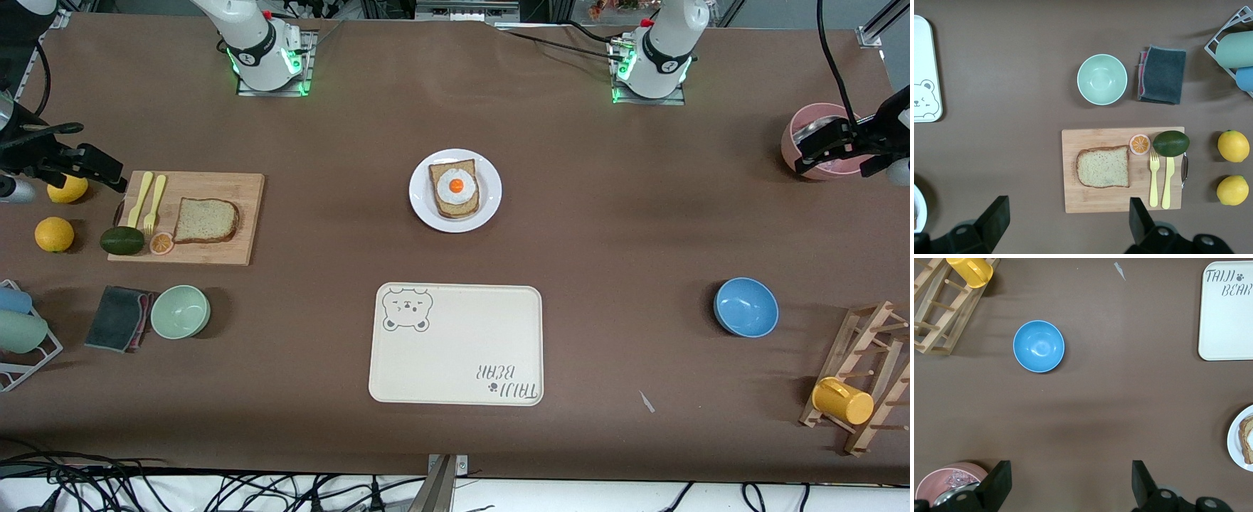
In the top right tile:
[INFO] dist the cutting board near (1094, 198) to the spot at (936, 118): 484 millimeters.
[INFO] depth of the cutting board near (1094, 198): 576 millimeters.
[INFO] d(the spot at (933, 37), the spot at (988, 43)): 145 millimeters.
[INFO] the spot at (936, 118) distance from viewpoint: 547 millimeters.
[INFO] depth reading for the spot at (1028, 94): 548 millimeters.
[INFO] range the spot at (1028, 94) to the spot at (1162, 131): 374 millimeters.
